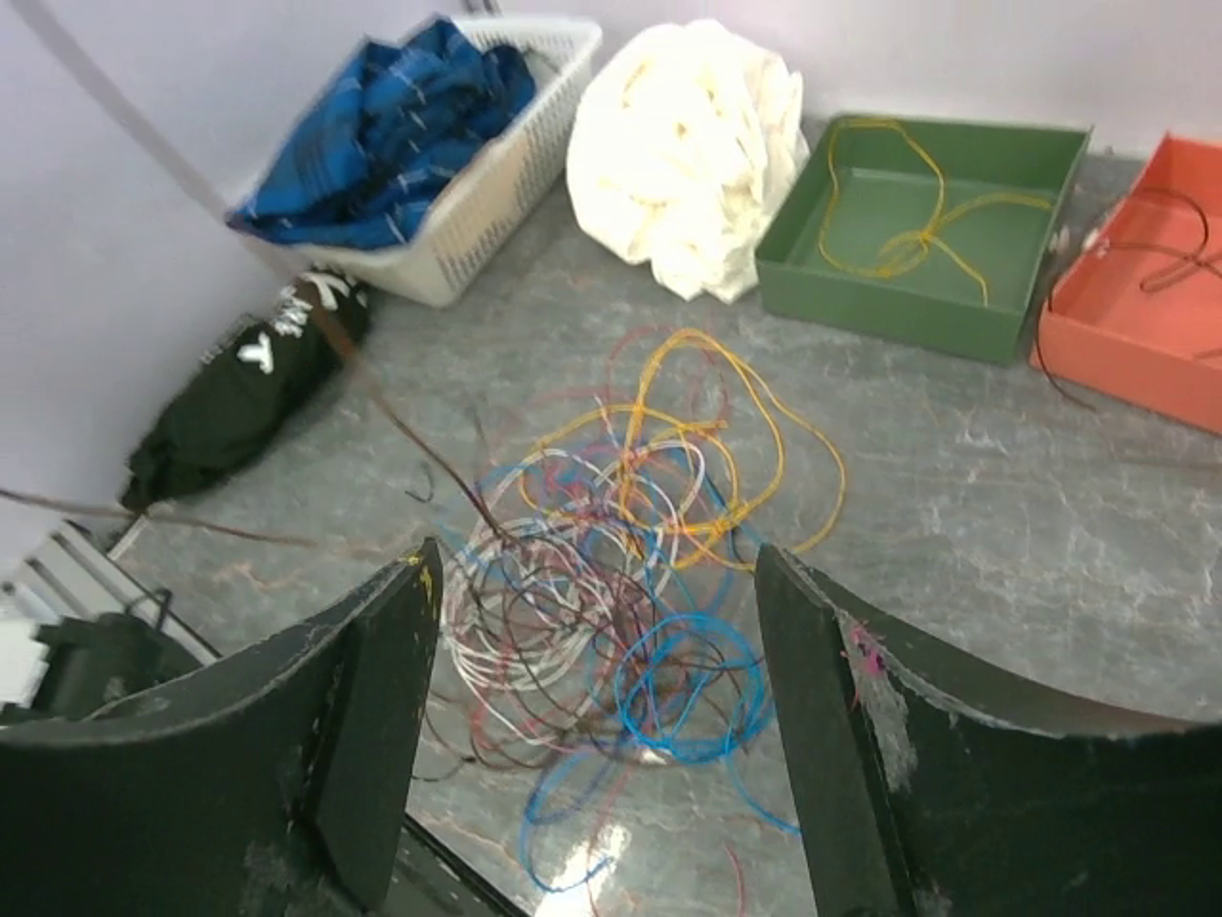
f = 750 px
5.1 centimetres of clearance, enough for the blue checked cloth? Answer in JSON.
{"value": false}

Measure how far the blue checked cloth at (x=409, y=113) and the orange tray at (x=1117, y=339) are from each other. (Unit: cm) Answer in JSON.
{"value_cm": 54.5}

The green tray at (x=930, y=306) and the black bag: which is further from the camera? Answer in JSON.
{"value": "black bag"}

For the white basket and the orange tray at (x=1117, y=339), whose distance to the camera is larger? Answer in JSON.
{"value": "white basket"}

